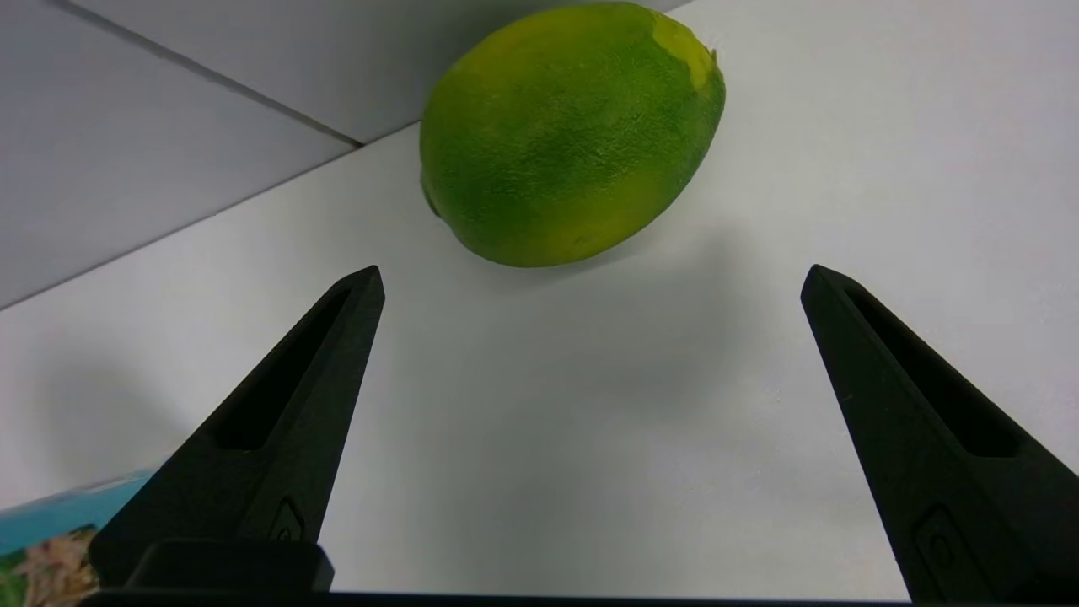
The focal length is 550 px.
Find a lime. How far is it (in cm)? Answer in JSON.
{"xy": [571, 134], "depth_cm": 12.9}
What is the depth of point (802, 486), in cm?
17.3
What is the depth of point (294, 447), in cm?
7.6
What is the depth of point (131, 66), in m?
0.132
